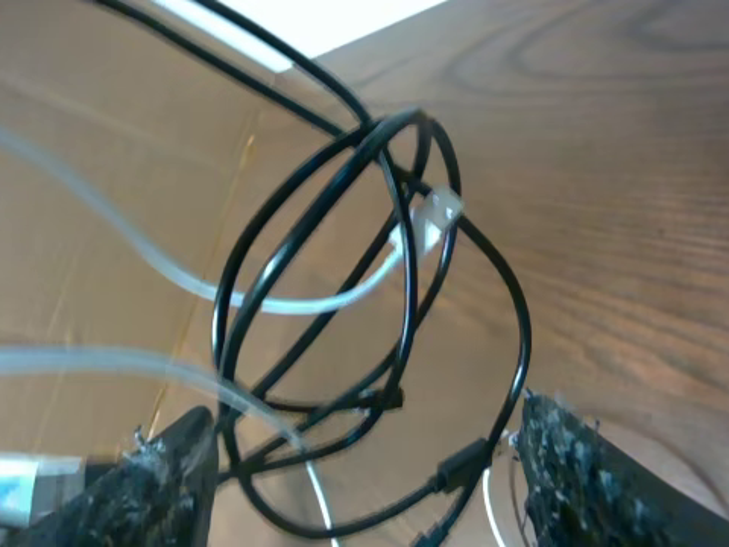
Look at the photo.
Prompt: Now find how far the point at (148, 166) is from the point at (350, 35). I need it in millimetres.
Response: approx 416 mm

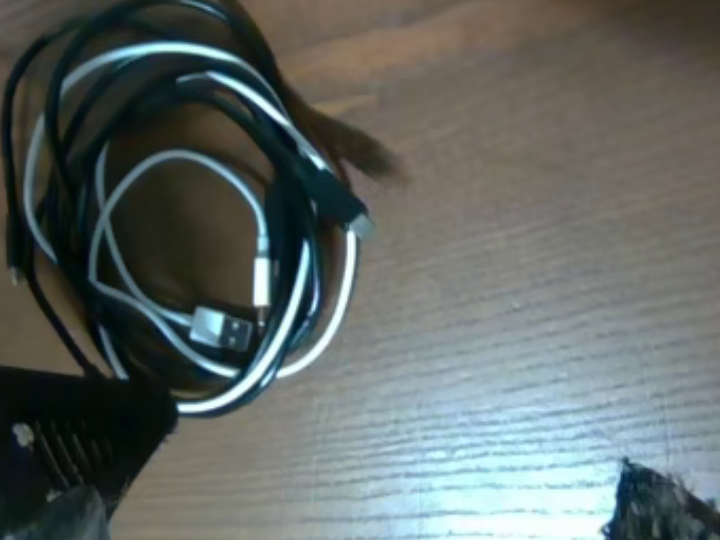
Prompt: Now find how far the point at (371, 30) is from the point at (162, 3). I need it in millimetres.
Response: approx 88 mm

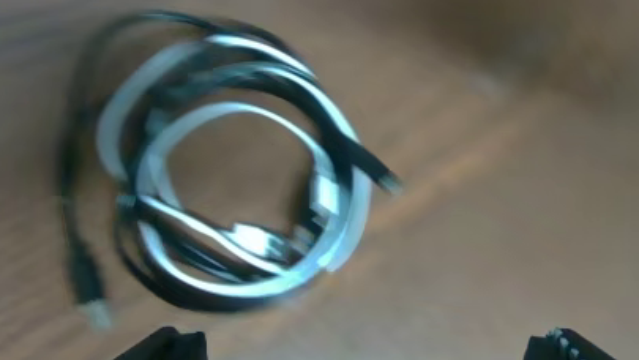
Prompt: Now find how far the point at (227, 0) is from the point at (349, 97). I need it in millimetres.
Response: approx 92 mm

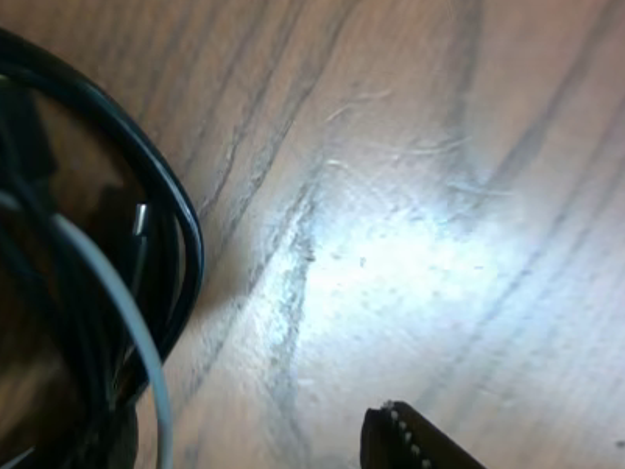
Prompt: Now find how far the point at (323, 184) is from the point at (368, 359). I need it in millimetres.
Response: approx 54 mm

